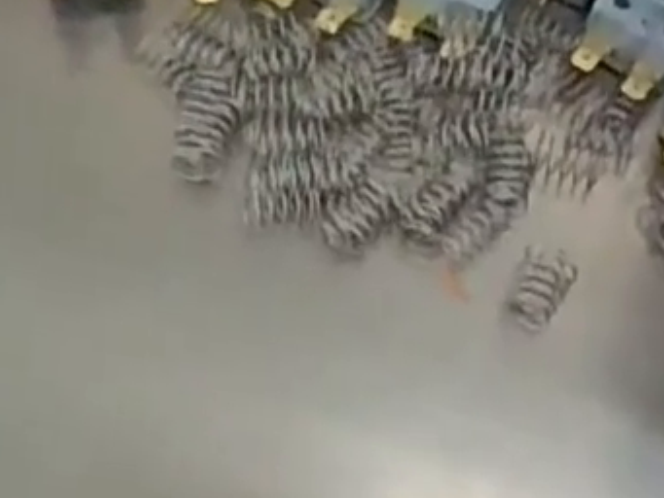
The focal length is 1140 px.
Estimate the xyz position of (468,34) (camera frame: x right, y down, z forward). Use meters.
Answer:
(0.035, -0.055, 0.290)

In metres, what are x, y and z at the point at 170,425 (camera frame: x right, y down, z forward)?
(-0.054, 0.059, 0.381)

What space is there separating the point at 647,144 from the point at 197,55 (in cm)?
11.8

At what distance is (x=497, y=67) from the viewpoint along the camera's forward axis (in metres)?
0.289

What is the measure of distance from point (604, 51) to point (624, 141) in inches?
0.96

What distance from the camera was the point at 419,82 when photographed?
0.289 metres

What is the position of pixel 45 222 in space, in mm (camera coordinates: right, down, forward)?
(-90, -8, 356)

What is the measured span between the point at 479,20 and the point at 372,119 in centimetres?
3.8

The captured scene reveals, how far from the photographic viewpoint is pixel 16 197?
0.355 m

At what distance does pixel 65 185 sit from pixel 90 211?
11mm

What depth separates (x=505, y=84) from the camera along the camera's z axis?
28.9 cm

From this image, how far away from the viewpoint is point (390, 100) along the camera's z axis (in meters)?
0.288

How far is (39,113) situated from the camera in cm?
34.4

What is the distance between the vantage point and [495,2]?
0.292m

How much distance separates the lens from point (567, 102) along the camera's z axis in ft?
0.987

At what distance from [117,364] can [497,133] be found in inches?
6.29

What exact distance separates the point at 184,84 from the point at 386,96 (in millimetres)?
51

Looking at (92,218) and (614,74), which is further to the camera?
(92,218)

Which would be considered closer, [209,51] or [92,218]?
[209,51]

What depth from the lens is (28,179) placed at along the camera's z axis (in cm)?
35.1
